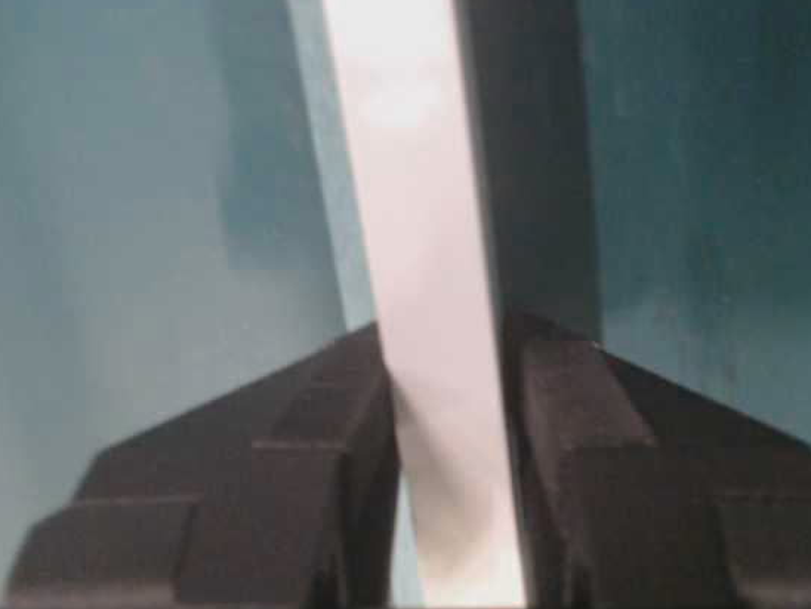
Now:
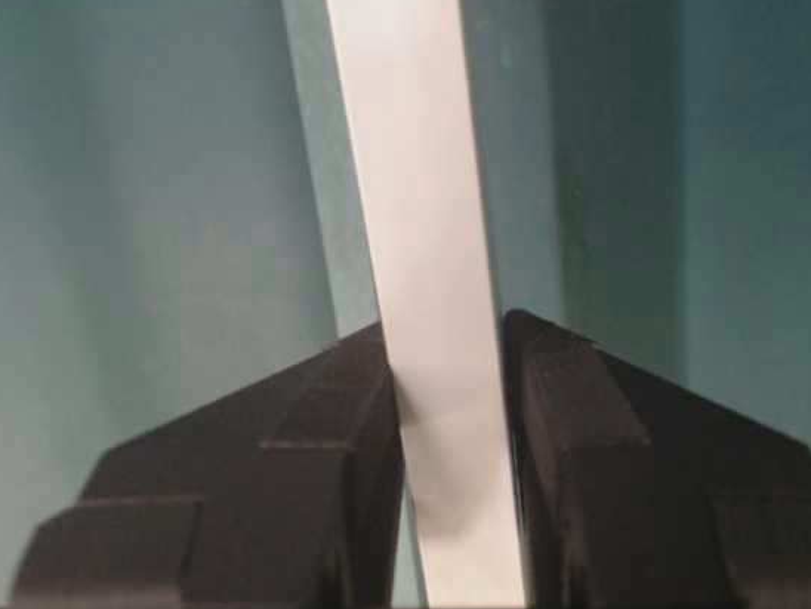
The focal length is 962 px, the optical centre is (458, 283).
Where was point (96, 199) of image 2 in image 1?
[39, 310]
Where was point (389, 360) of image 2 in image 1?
moved
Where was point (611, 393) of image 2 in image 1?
on the gripper
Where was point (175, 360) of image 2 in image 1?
hidden
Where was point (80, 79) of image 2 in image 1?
[10, 143]
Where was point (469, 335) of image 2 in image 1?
moved
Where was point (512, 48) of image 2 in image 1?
[633, 87]
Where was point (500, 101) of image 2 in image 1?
[614, 166]
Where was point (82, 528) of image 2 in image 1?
on the gripper
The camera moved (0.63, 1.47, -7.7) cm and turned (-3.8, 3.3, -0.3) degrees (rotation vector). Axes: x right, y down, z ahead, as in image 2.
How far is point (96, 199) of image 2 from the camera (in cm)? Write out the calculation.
Match in image 1: (39, 310)
Lens distortion: small
Without the rotation = (39, 310) rotated by (3.8, -3.3, 0.3) degrees = (-29, 244)
Parallax in x = -29 − 96 = -125 px
Pixels from centre = -29 − 458 = -487 px
Depth = (focal length × move right − pixels from centre × move ahead) ÷ parallax = (962 × 0.63 − (-487) × (-7.7)) ÷ (-125) = (606.06 − 3749.9) ÷ (-125) = -3143.84 ÷ (-125) = 25.2 cm
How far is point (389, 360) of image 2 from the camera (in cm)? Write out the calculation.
Match in image 1: it moved, so can't triangulate
Estimated depth ≈ 12.9 cm
